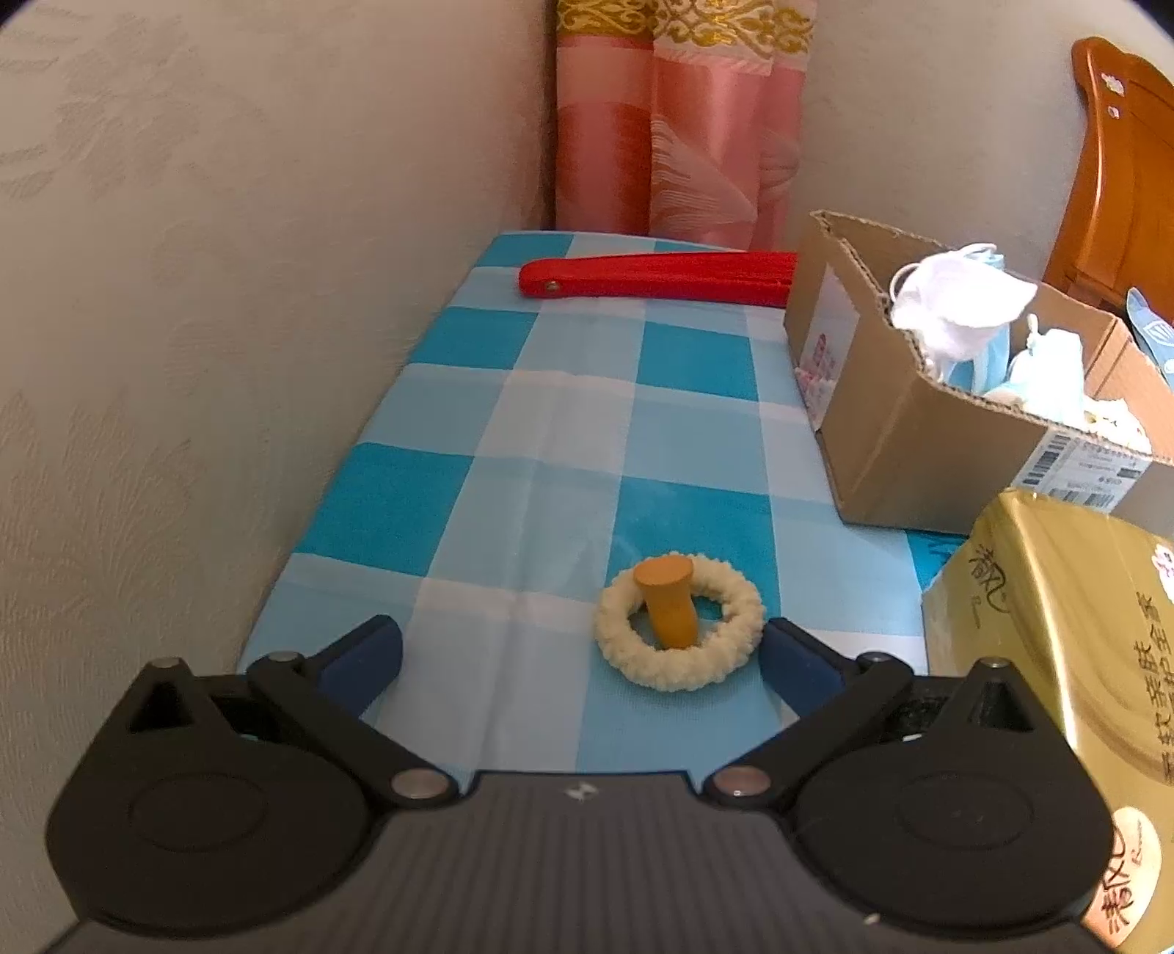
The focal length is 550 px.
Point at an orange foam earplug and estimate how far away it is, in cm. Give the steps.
Location: (662, 577)
Opposite edges: (661, 556), (670, 648)
Size in pixels = sqrt((670 - 661)^2 + (648 - 556)^2) = 92 px
Physical size ≈ 2.5 cm
Distance = focal length * physical size / size in pixels = 550 * 2.5 / 92 = 14.9 cm
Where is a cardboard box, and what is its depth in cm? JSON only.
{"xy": [915, 452], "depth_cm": 14.9}
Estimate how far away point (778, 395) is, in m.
0.236
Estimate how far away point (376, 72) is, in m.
0.158
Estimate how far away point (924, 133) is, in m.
0.699
